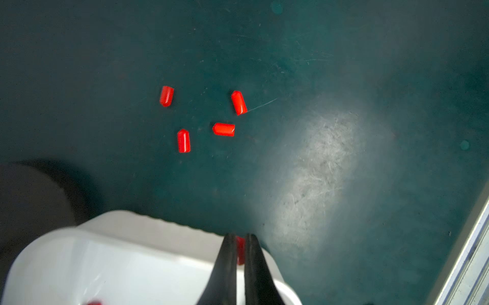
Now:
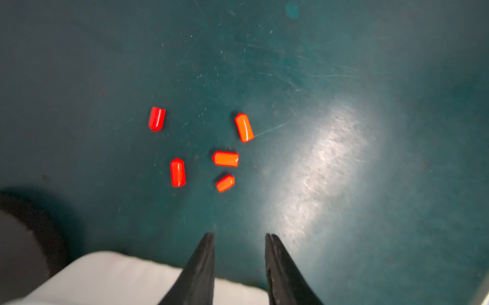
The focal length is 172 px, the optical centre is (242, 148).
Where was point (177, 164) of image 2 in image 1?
[183, 135]
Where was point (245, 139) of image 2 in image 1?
[240, 113]
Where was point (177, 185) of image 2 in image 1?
[183, 152]
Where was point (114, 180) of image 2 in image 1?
[130, 149]
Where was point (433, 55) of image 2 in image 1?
[395, 42]
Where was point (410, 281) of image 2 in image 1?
[389, 240]
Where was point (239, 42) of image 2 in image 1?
[233, 33]
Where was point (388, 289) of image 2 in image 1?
[369, 248]
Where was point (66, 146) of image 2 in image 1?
[90, 120]
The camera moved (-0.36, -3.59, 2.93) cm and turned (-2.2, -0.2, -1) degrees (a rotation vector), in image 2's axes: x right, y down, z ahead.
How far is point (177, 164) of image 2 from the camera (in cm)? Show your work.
Match in image 1: (183, 135)
Lens distortion: small
Without the rotation = (183, 135) rotated by (2.2, 0.2, 1) degrees = (184, 127)
Shift in y = 127 - 164 = -37 px
Pixels from centre = 127 - 148 = -21 px
Depth = (focal length × move down - pixels from centre × move ahead) / shift = (172 × (-3.59) - (-21) × 2.93) / (-37) = (-617.48 - (-61.53)) / (-37) = -555.95 / (-37) = 15.0 cm
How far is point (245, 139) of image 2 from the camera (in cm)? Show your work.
Match in image 1: (240, 113)
Lens distortion: small
Without the rotation = (240, 113) rotated by (2.2, 0.2, 1) degrees = (241, 106)
Shift in y = 106 - 139 = -33 px
Pixels from centre = 106 - 148 = -42 px
Depth = (focal length × move down - pixels from centre × move ahead) / shift = (172 × (-3.59) - (-42) × 2.93) / (-33) = (-617.48 - (-123.06)) / (-33) = -494.42 / (-33) = 15.0 cm
